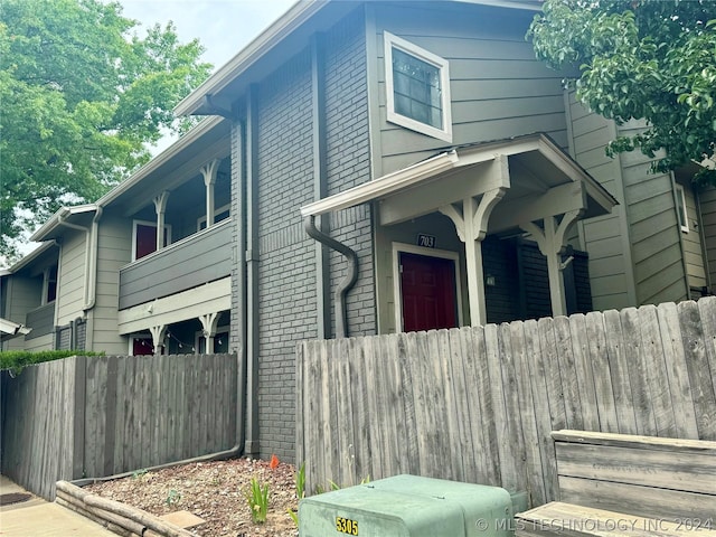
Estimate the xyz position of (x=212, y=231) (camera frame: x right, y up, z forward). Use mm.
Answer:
(-2592, 665, 10008)

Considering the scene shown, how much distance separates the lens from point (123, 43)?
21.6 meters

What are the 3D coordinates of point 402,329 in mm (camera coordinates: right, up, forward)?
(506, -699, 6457)

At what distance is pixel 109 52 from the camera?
20438mm

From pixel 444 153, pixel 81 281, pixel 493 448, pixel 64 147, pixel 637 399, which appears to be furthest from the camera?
pixel 64 147

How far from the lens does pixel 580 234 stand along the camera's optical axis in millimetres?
9156

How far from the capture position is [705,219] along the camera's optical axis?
1125cm

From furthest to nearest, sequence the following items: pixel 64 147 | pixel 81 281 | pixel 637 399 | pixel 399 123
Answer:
pixel 64 147, pixel 81 281, pixel 399 123, pixel 637 399

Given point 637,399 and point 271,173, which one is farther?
point 271,173

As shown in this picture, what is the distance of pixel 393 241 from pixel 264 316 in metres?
2.42

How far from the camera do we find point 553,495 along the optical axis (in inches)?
137

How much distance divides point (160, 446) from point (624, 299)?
6921mm

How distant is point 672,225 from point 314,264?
6.13m

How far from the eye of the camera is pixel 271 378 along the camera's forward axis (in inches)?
300

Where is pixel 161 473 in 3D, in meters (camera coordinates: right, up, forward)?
(-2.42, -2.53, 6.94)

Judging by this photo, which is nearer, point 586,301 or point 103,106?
point 586,301

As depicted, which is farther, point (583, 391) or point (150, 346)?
point (150, 346)

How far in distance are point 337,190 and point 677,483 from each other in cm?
509

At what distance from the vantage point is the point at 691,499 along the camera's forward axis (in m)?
2.76

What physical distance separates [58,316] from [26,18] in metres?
9.04

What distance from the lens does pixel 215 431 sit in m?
7.84

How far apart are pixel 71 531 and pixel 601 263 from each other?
7.83 meters

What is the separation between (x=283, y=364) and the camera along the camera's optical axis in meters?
7.45
